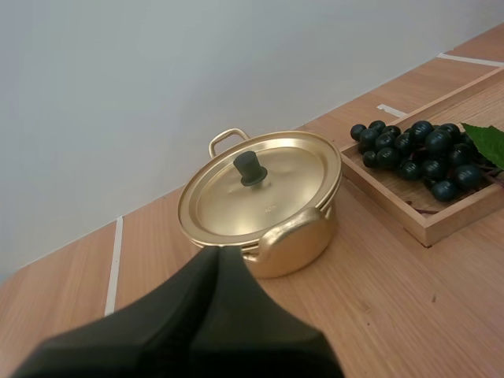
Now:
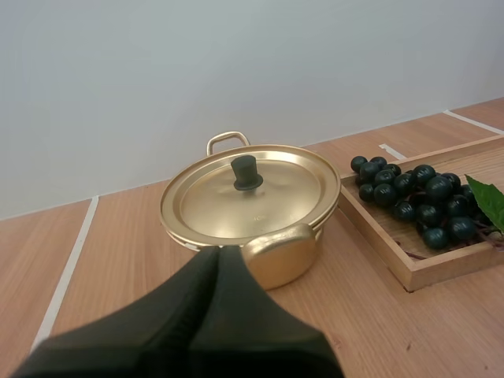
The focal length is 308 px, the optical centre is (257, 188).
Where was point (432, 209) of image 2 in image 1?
[435, 164]
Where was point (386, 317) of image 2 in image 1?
[408, 276]
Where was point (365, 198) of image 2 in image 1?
[370, 165]
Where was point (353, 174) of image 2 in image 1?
[355, 143]
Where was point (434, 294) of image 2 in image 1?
[451, 244]
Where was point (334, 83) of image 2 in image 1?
[319, 55]
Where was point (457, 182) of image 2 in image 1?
[456, 131]
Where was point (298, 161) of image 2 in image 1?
[297, 144]
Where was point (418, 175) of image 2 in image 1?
[416, 132]
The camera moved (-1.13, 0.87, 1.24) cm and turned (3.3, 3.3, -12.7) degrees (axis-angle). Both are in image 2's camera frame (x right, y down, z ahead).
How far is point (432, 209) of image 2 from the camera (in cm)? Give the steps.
In image 1: (435, 164)
Lens distortion: small
Corrected for the turn = (435, 164) rotated by (-3.3, -3.3, 12.7) degrees = (411, 219)
Disparity in x = 411 - 432 = -21 px
Pixels from centre = 411 - 257 = 154 px
Depth = (focal length * move right - pixels from centre * move ahead) / disparity = (308 * (-1.13) - 154 * 1.24) / (-21) = (-348.04 - 190.96) / (-21) = -539 / (-21) = 25.7 cm
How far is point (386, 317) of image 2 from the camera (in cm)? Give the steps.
In image 1: (408, 276)
Lens distortion: small
Corrected for the turn = (408, 276) rotated by (-3.3, -3.3, 12.7) degrees = (365, 322)
Disparity in x = 365 - 386 = -21 px
Pixels from centre = 365 - 257 = 108 px
Depth = (focal length * move right - pixels from centre * move ahead) / disparity = (308 * (-1.13) - 108 * 1.24) / (-21) = (-348.04 - 133.92) / (-21) = -481.96 / (-21) = 23.0 cm
